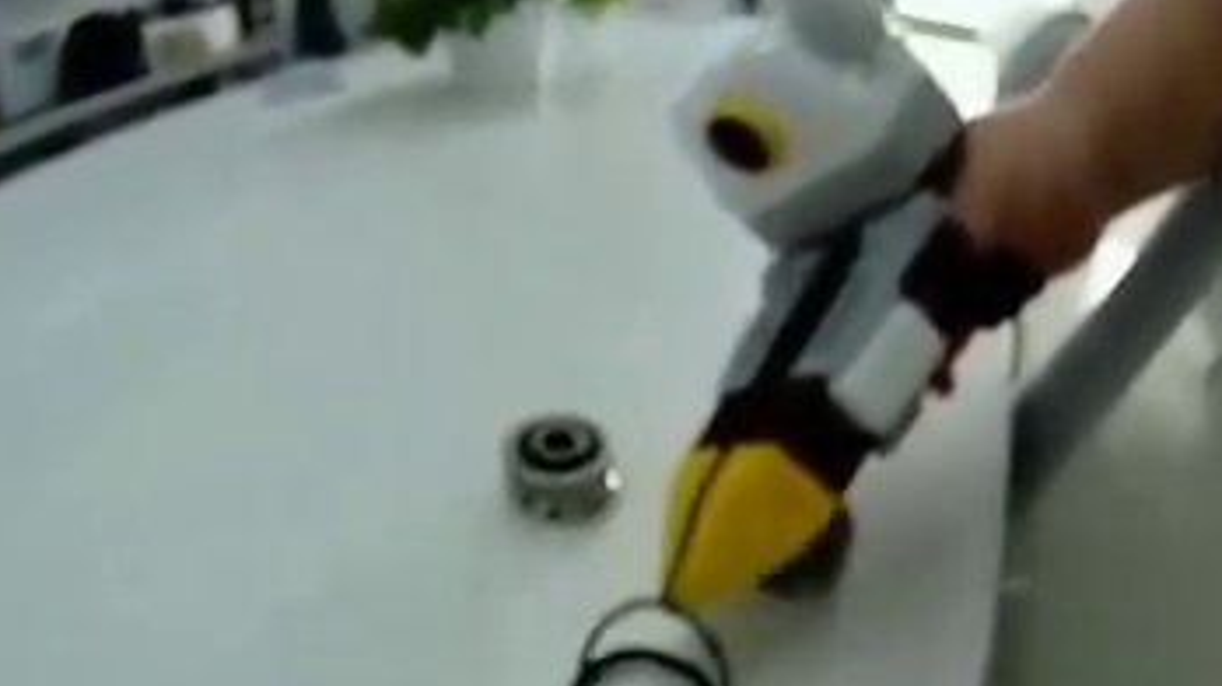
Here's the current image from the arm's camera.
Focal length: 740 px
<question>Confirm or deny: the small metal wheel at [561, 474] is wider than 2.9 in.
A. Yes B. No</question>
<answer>B. No</answer>
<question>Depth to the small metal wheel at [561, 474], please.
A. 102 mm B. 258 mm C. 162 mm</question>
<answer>B. 258 mm</answer>
